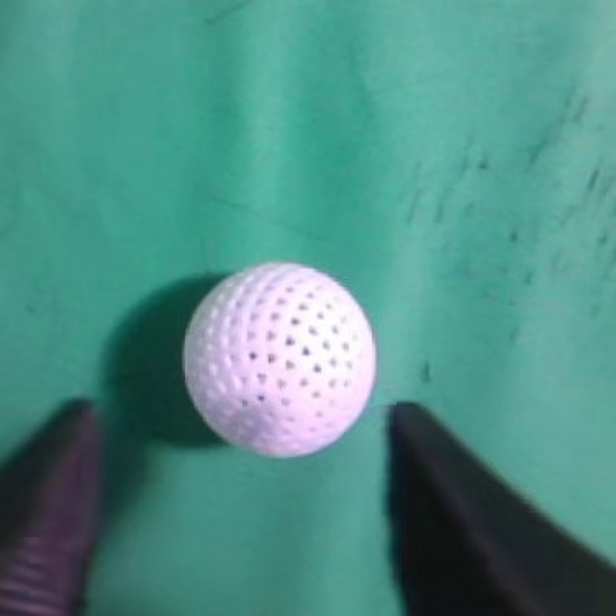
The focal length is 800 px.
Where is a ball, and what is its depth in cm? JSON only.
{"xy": [280, 359], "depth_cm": 15.5}
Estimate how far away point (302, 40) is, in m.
0.192
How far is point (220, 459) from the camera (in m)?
0.197
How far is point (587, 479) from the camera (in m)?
0.093
